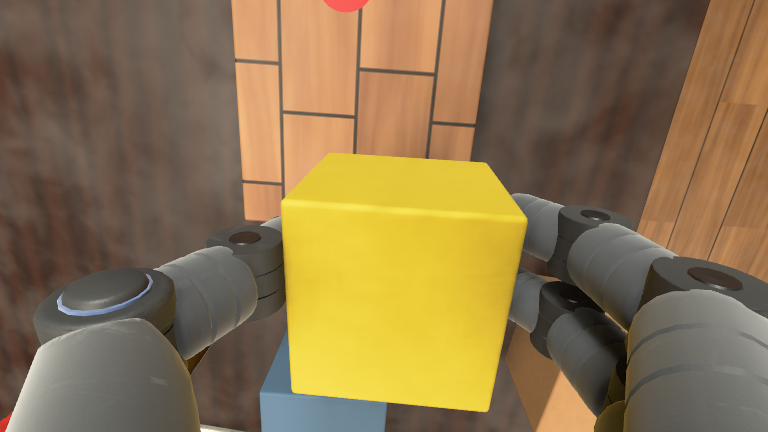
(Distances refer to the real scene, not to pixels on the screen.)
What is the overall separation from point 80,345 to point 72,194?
0.302 m

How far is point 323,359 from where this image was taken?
13.7 centimetres

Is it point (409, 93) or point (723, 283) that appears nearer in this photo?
point (723, 283)

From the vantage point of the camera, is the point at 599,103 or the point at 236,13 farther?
the point at 599,103

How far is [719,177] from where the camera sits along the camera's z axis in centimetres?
103.3

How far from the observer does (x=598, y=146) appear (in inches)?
10.89

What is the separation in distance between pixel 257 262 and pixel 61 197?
289 mm

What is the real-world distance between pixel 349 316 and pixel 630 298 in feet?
0.270

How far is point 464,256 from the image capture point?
0.117 m

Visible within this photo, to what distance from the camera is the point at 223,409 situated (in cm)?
37.3

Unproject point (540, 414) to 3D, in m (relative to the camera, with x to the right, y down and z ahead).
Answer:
(0.110, 0.140, 0.265)

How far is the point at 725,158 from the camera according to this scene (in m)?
1.015

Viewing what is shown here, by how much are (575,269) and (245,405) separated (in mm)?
365

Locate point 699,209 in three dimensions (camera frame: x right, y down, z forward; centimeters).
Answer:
(89.4, -1.8, 106.5)

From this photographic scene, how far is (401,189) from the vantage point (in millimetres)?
130

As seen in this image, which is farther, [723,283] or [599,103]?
[599,103]

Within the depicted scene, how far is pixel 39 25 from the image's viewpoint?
0.259 meters

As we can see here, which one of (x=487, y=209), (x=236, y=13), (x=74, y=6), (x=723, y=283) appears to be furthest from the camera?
(x=74, y=6)

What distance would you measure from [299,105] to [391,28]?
76 millimetres

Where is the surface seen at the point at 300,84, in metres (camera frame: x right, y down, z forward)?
(-0.054, -0.086, 0.245)

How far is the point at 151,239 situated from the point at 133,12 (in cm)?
16.9

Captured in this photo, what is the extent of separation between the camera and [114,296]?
0.272ft

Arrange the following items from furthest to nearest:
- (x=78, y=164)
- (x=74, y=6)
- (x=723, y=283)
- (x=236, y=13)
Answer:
(x=78, y=164) → (x=74, y=6) → (x=236, y=13) → (x=723, y=283)
